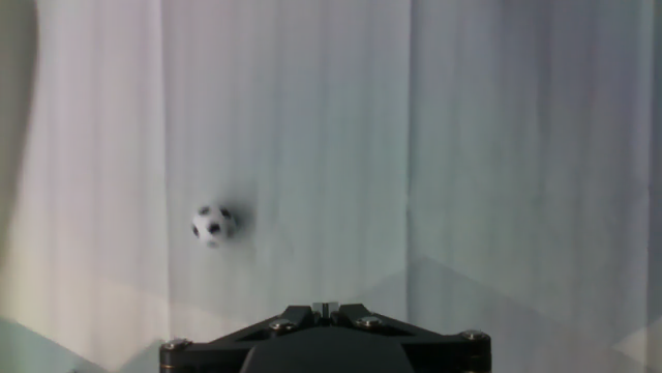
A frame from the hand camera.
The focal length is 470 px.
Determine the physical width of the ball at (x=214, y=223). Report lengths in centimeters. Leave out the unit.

3.4

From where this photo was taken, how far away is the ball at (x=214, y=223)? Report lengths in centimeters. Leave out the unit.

39.1

